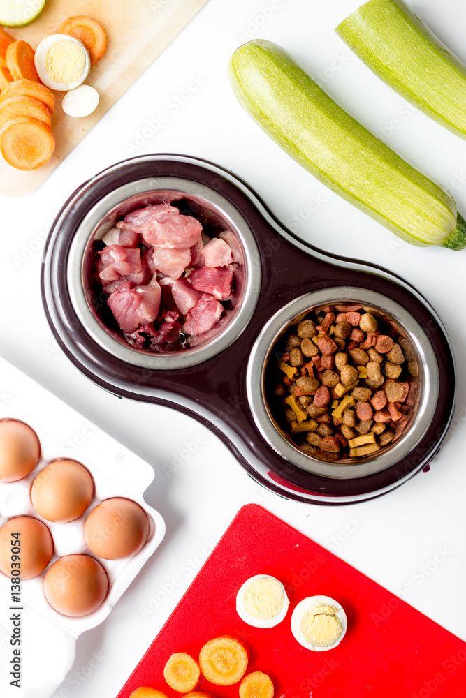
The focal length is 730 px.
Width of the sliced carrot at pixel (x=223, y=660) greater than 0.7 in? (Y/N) Y
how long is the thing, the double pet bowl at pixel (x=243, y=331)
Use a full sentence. From one end to the other, the double pet bowl at pixel (x=243, y=331) is roughly 11.4 in.
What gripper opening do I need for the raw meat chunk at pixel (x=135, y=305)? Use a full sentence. The estimated width of the raw meat chunk at pixel (x=135, y=305) is 1.1 in.
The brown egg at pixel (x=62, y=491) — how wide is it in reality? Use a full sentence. The brown egg at pixel (x=62, y=491) is approximately 1.8 in in width.
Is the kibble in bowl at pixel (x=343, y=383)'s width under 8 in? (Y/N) Y
